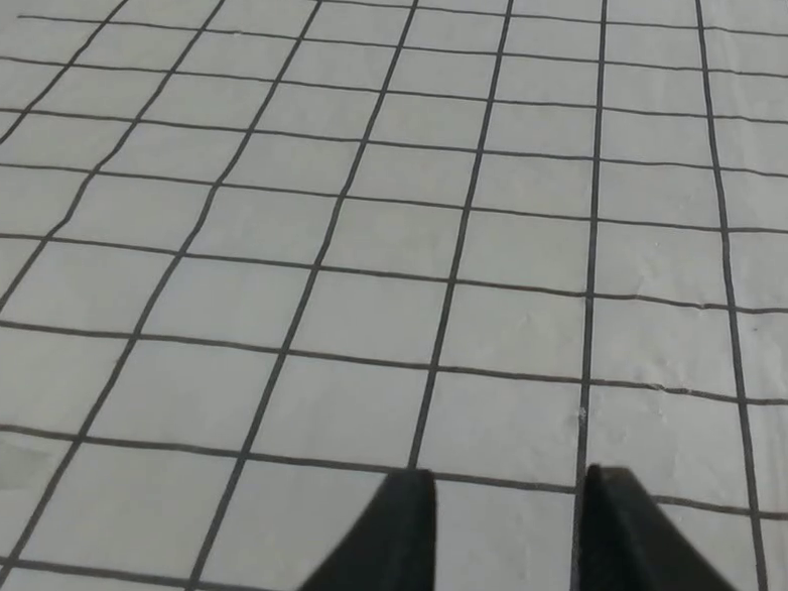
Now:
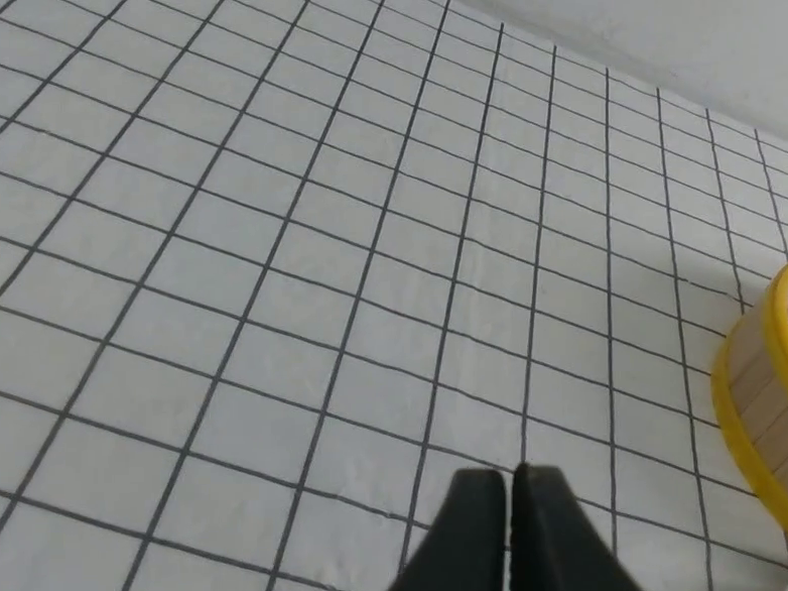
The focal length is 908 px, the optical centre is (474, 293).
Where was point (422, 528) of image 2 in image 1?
[750, 313]
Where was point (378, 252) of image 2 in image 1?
[608, 62]
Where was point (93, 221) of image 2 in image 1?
[302, 97]
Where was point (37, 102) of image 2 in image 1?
[224, 11]
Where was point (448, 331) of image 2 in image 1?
[715, 118]
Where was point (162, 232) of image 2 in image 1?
[373, 92]
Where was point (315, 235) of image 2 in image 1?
[534, 62]
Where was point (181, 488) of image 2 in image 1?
[459, 316]
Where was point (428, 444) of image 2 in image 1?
[728, 229]
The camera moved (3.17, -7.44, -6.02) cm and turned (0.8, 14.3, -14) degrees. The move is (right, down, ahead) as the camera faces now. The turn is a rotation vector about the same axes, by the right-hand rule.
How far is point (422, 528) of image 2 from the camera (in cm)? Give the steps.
Match in image 1: (750, 313)
Lens distortion: small
Without the rotation = (750, 313) rotated by (-0.8, -14.3, 14) degrees = (504, 361)
Parallax in y = 361 - 528 = -167 px
Pixels from centre = 361 - 293 = 68 px
Depth = (focal length * move down - pixels from centre * move ahead) / parallax = (908 * (-7.44) - 68 * (-6.02)) / (-167) = (-6755.52 - (-409.36)) / (-167) = -6346.16 / (-167) = 38.0 cm
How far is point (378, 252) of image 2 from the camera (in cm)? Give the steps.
Match in image 1: (608, 62)
Lens distortion: small
Without the rotation = (608, 62) rotated by (-0.8, -14.3, 14) degrees = (432, 89)
Parallax in y = 89 - 252 = -163 px
Pixels from centre = 89 - 293 = -204 px
Depth = (focal length * move down - pixels from centre * move ahead) / parallax = (908 * (-7.44) - (-204) * (-6.02)) / (-163) = (-6755.52 - 1228.08) / (-163) = -7983.6 / (-163) = 49.0 cm
